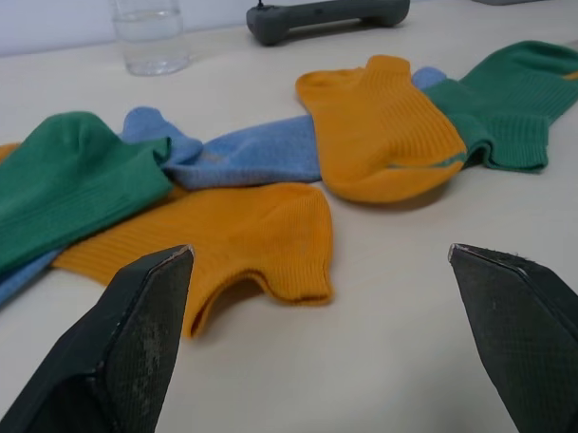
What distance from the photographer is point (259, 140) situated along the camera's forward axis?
0.23 meters

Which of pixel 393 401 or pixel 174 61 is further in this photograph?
pixel 174 61

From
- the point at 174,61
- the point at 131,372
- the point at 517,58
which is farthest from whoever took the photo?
the point at 174,61

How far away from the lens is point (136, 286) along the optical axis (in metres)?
0.07

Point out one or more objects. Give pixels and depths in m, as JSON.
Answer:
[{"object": "yellow sock", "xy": [228, 238], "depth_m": 0.169}]

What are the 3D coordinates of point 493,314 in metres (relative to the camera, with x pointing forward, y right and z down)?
(0.080, 0.044, 0.021)

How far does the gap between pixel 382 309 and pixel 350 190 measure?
2.66 inches

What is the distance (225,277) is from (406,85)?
21.6cm

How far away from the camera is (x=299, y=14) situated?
45.0 centimetres

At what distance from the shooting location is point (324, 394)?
11.9 cm

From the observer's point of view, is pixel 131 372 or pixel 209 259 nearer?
pixel 131 372

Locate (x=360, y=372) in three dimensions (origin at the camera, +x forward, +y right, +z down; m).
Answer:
(0.123, 0.024, 0.052)

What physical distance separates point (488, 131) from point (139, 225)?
210 millimetres

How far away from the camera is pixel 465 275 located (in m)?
0.09

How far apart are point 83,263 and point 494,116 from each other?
0.25 metres

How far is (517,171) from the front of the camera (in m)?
0.21

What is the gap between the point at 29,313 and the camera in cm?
15.3

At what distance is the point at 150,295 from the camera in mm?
71
